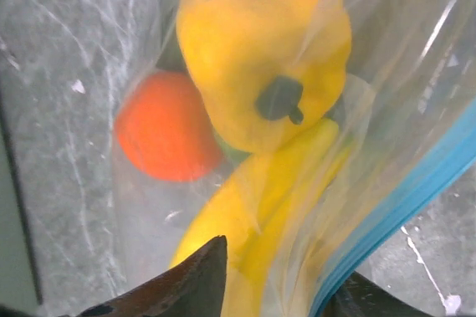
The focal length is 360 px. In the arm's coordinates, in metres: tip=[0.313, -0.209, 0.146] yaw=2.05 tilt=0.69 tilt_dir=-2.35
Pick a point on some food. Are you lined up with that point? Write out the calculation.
Food: at (251, 75)
Spot straight below the gripper: (320, 185)
Error right in the image ≈ -0.025 m
Error up in the image ≈ 0.072 m
Image right, in the arm's axes = (cos(yaw), sin(yaw)) = (cos(2.05), sin(2.05)) = (-0.461, 0.887)
Image up, in the arm's axes = (-sin(yaw), cos(yaw)) = (-0.887, -0.461)
Move = error right * image right + error up * image up = -0.025 * (-0.461, 0.887) + 0.072 * (-0.887, -0.461) = (-0.052, -0.055) m
Target = tip + move = (0.313, -0.209) + (-0.052, -0.055) = (0.261, -0.264) m
Length of the move = sqrt((-0.052)^2 + (-0.055)^2) = 0.076 m
Lined up (within 0.02 m)? 0.076 >= 0.02, so no
